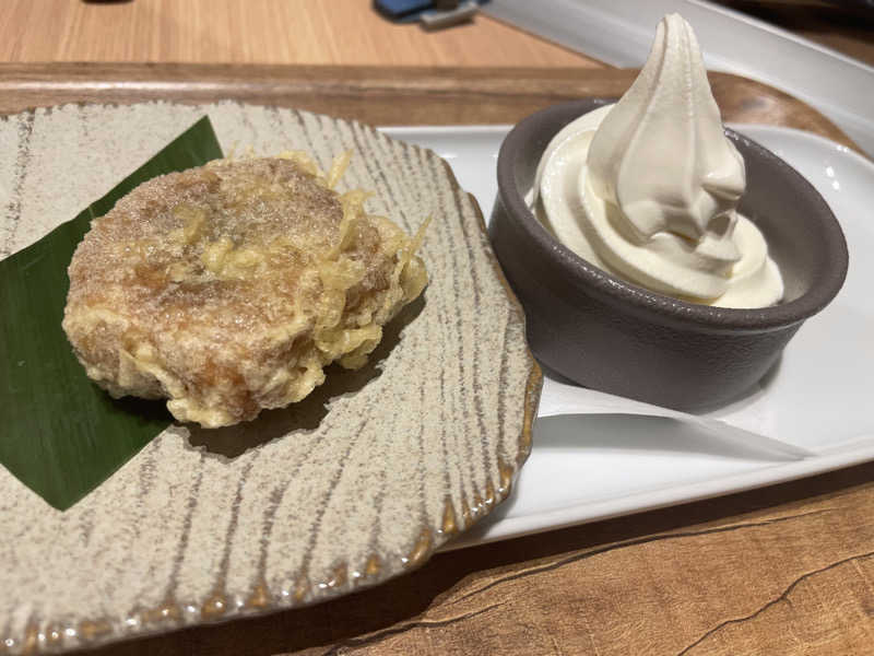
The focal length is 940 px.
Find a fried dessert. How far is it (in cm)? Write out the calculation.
Location: (234, 288)
Edge pixels: (63, 324), (417, 245)
Apparent size = sqrt((417 - 63)^2 + (324 - 245)^2) = 363 px
Real size: about 8.3 cm
Depth = focal length * real size / apparent size = 940 * 8.3 / 363 = 21.5 cm
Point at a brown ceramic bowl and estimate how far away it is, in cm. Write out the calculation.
Location: (653, 321)
Edge pixels: (503, 266), (827, 302)
Apparent size = sqrt((827 - 503)^2 + (302 - 266)^2) = 326 px
Real size: about 8.6 cm
Depth = focal length * real size / apparent size = 940 * 8.6 / 326 = 24.8 cm
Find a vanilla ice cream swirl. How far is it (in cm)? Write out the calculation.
Location: (660, 187)
Edge pixels: (621, 100), (710, 303)
Apparent size = sqrt((710 - 621)^2 + (303 - 100)^2) = 222 px
Real size: about 5.8 cm
Depth = focal length * real size / apparent size = 940 * 5.8 / 222 = 24.6 cm
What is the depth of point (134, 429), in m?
0.211
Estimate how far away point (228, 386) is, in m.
0.202
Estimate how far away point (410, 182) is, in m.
0.273
